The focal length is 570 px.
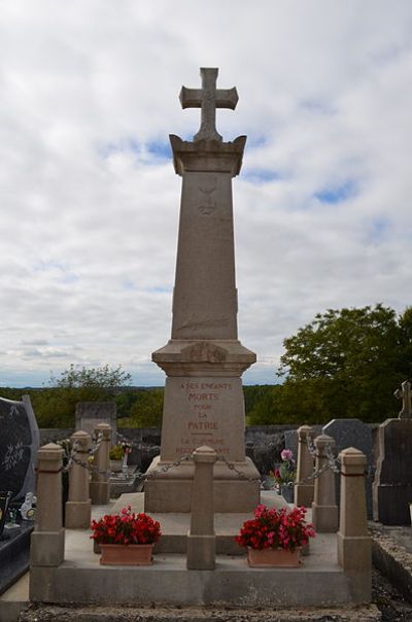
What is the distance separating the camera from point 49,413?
1073 inches

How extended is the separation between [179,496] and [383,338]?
23.6 metres

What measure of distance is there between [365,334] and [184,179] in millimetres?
22572

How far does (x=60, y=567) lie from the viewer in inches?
228

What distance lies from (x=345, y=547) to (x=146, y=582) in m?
2.05

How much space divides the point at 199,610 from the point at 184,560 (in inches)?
26.0

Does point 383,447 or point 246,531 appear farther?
point 383,447

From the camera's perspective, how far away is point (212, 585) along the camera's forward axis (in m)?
5.75

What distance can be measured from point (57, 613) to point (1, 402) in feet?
13.6

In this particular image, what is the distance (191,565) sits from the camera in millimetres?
5793

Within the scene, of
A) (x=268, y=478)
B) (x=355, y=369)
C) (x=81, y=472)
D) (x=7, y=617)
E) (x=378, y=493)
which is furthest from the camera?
(x=355, y=369)

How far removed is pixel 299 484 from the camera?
868 cm

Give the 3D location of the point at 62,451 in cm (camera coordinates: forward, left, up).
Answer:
(595, 150, -147)

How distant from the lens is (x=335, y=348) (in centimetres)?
2931

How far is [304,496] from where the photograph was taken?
8.77 m

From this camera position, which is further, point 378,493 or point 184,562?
point 378,493

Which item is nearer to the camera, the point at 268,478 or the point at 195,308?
the point at 195,308

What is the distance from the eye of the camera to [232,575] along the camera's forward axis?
228 inches

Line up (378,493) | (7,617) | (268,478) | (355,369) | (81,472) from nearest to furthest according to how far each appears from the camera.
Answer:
(7,617), (81,472), (378,493), (268,478), (355,369)

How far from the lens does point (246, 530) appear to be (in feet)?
19.6

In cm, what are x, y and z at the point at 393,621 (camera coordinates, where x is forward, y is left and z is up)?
(579, -191, -316)

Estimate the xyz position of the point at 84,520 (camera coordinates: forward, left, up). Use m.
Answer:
(7.52, 1.60, -2.77)

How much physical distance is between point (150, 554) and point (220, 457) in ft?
4.11
